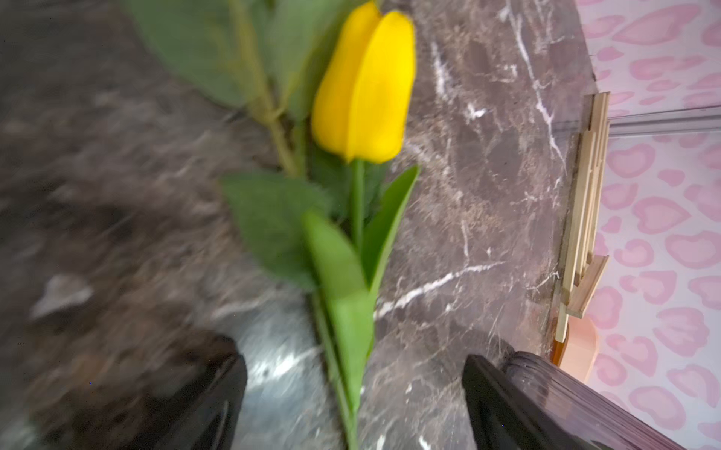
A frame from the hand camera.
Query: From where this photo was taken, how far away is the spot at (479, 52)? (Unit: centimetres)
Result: 17.2 centimetres
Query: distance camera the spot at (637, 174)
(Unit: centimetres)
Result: 57.1 centimetres
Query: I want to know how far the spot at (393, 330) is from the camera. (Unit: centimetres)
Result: 15.8 centimetres
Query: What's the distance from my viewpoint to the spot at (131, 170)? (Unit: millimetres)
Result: 67 millimetres
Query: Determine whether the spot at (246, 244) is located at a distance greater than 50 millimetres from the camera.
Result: yes
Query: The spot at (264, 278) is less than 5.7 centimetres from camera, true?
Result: no
